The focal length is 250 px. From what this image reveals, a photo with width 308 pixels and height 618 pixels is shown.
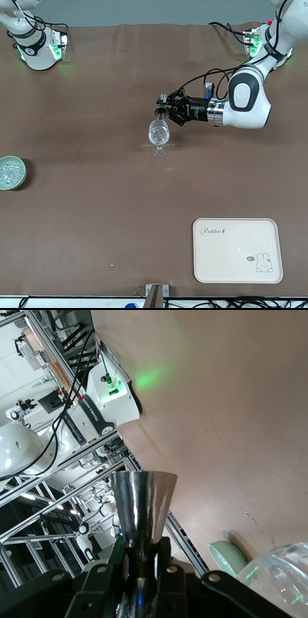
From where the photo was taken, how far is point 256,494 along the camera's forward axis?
418 millimetres

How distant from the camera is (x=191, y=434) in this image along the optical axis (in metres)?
0.52

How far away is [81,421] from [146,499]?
615 mm

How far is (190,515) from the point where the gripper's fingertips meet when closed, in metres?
0.86

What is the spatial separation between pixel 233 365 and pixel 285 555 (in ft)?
0.74

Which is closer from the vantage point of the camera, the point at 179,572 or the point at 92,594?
the point at 92,594

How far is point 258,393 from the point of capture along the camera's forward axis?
283 mm

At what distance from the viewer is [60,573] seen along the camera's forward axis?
0.370 feet

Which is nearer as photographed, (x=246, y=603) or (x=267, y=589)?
(x=246, y=603)

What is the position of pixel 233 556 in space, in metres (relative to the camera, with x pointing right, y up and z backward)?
(0.211, -0.245, -0.653)

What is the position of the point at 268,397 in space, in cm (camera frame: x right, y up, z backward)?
(12.6, 7.4, -27.3)

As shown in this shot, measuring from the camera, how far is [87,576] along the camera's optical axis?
0.370 feet

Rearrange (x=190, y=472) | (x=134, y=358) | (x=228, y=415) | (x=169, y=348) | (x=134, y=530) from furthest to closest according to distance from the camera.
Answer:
(x=190, y=472) > (x=134, y=358) > (x=169, y=348) > (x=228, y=415) > (x=134, y=530)

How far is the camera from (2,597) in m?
0.10

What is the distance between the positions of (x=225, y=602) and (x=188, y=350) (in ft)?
1.12

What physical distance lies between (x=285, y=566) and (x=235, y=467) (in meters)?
0.29

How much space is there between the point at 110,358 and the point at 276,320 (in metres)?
0.57

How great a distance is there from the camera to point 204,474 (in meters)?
0.59

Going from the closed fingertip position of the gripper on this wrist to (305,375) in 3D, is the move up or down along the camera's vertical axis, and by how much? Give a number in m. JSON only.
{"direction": "up", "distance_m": 0.143}

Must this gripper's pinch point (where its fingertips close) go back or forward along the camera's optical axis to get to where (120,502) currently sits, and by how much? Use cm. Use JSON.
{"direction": "back", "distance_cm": 2.2}

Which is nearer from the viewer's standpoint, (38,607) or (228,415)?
(38,607)

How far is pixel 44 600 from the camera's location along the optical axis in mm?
100

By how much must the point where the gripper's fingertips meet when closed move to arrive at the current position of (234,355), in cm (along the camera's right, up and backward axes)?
(9.9, 18.9, -11.9)

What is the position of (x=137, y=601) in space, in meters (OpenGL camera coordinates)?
(-0.009, -0.074, -0.132)

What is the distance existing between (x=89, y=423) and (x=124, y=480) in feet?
1.99

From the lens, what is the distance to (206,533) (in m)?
0.92

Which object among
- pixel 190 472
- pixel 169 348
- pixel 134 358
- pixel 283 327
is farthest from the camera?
pixel 190 472
